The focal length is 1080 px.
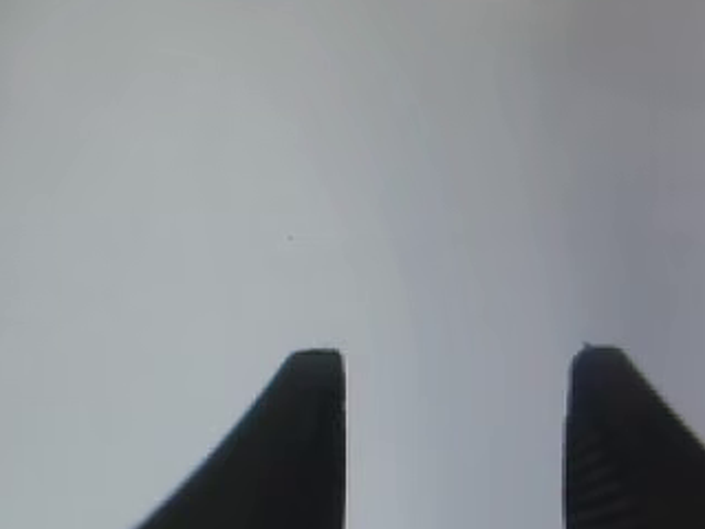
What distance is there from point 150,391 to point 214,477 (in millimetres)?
310

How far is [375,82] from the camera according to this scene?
385 millimetres

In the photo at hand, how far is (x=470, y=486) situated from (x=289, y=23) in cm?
17.7

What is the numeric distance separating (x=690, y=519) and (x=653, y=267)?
12.37 inches

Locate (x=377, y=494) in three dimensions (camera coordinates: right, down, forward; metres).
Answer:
(0.009, 0.081, 0.396)

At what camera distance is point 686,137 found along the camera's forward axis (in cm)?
38.3

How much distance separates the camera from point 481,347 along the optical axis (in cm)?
39.1

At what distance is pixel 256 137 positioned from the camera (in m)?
0.388

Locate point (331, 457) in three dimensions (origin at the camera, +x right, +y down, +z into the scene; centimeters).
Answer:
(-0.2, 1.8, 10.7)

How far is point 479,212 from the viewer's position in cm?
38.7

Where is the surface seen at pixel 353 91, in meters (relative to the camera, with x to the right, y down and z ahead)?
(0.000, -0.062, 0.386)

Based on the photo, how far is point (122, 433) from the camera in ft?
1.305

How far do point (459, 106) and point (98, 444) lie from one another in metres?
0.173

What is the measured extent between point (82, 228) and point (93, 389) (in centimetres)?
5.6

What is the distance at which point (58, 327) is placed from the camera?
0.396 meters

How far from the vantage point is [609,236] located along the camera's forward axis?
386mm

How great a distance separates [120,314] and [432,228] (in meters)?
0.114

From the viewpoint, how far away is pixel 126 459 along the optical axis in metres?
0.398
